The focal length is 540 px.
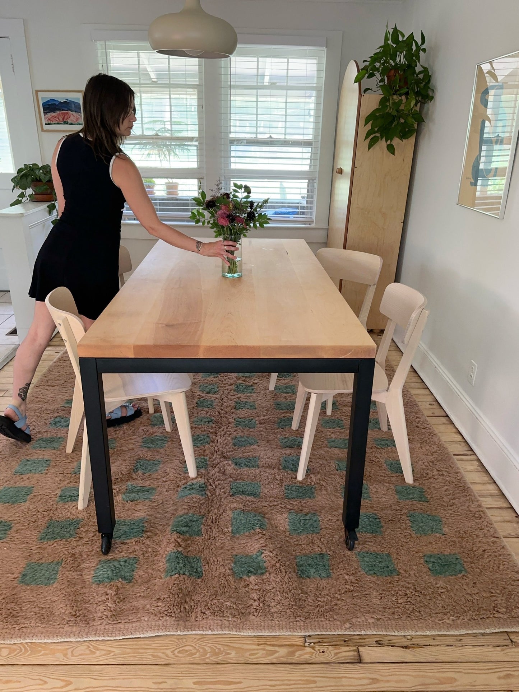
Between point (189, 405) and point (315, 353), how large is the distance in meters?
1.41

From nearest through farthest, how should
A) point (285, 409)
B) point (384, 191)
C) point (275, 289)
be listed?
point (275, 289) → point (285, 409) → point (384, 191)

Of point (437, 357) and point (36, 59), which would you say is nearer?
point (437, 357)

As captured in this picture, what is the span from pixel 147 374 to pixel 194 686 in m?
1.07

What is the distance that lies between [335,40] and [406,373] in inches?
120

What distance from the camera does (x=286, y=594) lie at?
5.67ft

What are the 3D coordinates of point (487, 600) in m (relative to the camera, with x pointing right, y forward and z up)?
(0.73, 1.73, -0.82)

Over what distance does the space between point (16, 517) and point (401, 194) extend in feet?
10.1

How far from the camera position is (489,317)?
8.40 ft

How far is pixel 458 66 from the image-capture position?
2.99 m

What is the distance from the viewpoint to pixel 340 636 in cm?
162

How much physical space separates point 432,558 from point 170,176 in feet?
11.6

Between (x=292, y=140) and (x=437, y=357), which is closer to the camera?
(x=437, y=357)

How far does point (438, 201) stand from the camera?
3.27 metres

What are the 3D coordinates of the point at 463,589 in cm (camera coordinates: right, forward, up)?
(67, 177, -80)

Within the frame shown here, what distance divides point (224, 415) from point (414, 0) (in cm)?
319

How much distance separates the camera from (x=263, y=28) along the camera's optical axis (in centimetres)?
400

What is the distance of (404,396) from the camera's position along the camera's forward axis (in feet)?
10.3

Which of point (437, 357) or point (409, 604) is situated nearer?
point (409, 604)

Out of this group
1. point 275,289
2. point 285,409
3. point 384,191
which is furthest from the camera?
point 384,191

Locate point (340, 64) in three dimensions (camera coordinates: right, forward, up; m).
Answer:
(0.62, 4.08, 2.14)

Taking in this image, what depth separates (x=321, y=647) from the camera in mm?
1585

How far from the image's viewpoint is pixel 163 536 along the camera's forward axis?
6.44 feet
